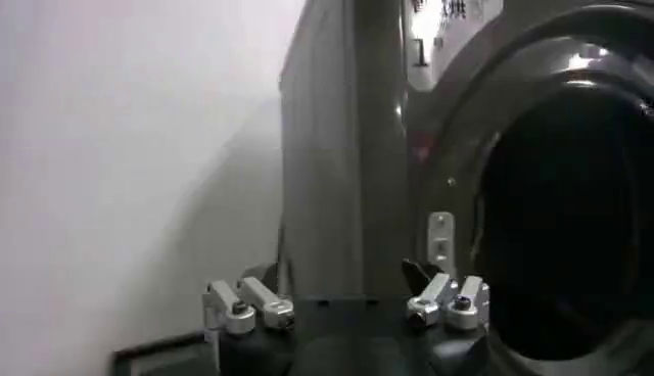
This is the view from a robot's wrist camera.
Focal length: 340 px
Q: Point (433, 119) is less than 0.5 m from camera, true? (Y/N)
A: Y.
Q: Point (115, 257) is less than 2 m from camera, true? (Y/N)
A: Y.
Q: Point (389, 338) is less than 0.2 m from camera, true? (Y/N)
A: Y.
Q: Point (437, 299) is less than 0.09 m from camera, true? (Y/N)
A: N.
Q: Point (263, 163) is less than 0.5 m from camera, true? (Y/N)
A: N.
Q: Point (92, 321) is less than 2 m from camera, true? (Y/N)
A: Y.
